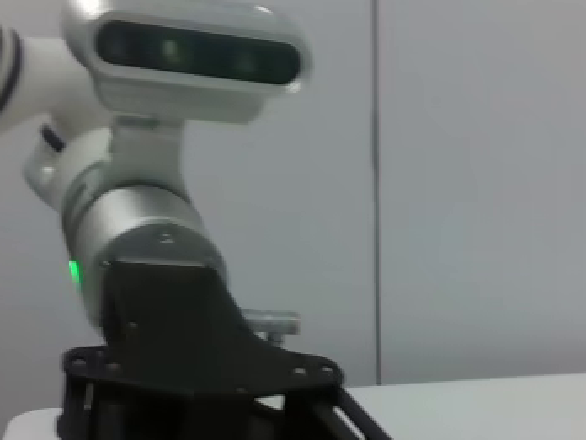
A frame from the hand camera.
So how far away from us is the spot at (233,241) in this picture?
86.2 cm.
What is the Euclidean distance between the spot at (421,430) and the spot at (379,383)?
Best guess: 19.3 cm.
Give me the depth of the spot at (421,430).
The depth is 69.0 cm.
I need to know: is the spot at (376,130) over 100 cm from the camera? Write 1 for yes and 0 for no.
0
